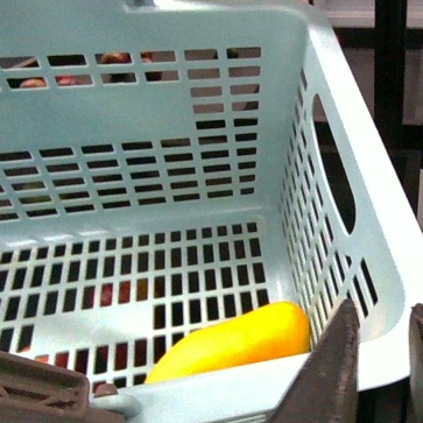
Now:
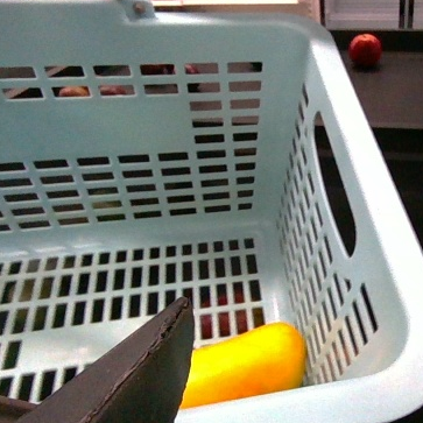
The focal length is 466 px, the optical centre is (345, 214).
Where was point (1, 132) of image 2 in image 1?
[7, 121]
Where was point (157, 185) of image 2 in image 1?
[161, 172]
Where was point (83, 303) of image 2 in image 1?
[92, 288]
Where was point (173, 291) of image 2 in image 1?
[179, 275]
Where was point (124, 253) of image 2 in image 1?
[129, 239]
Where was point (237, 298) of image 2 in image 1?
[241, 281]
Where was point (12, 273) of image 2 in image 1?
[21, 260]
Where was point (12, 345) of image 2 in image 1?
[25, 329]
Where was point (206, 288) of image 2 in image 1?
[211, 271]
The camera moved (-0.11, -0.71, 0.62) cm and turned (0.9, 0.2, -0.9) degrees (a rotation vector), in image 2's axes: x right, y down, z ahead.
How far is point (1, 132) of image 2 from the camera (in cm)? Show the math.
Same point in image 1: (7, 121)
Lens distortion: too large to triangulate
Depth by eye ~ 32.2 cm
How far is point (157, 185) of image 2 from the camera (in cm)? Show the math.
Same point in image 1: (161, 172)
Lens distortion: small
With the camera's turn undone = (161, 172) rotated by (-0.9, -0.2, 0.9) degrees = (160, 176)
Parallax in y = 176 - 185 = -9 px, too small to triangulate
Depth by eye ~ 37.9 cm
